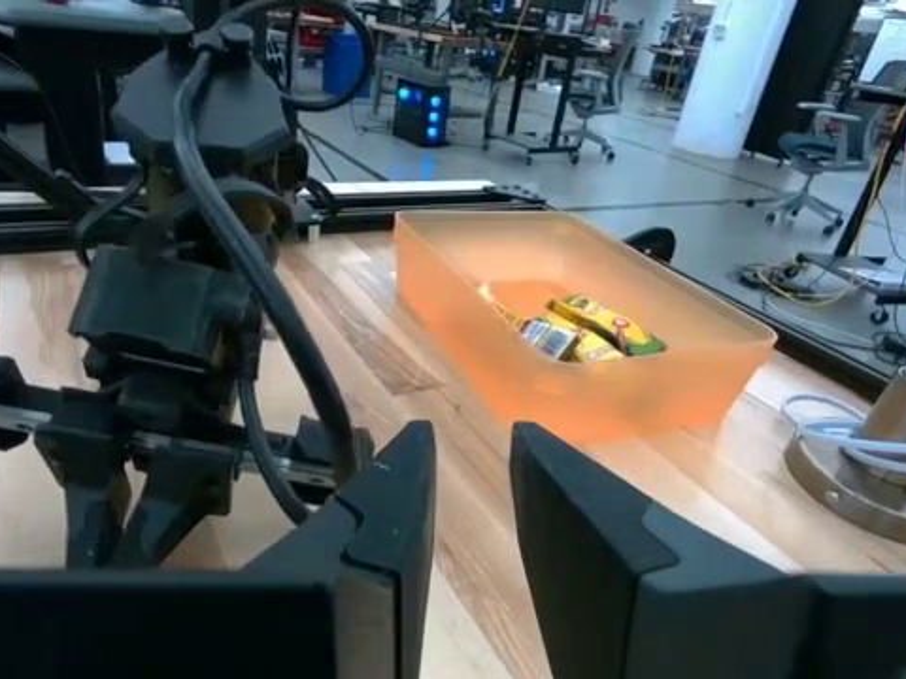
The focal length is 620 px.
Is the orange tray located at (699, 380) inside 0.2 m of the manipulator's finger tips?
=> No.
